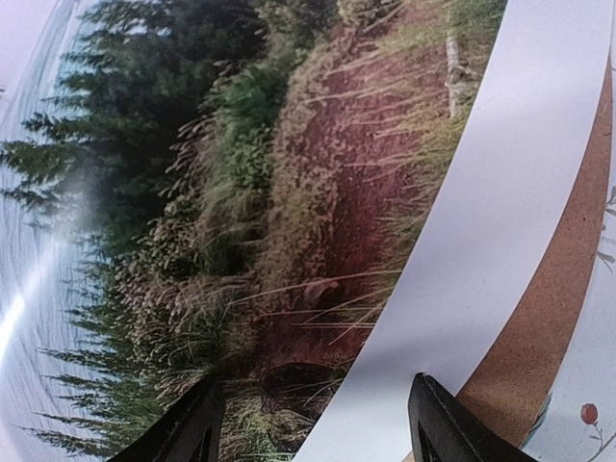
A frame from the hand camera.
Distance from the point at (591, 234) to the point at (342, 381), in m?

0.089m

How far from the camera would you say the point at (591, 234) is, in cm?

6.6cm

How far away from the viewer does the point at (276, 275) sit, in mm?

94mm

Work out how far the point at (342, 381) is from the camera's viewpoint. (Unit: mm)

101mm

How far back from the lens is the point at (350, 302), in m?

0.096m

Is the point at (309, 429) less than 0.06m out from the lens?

no

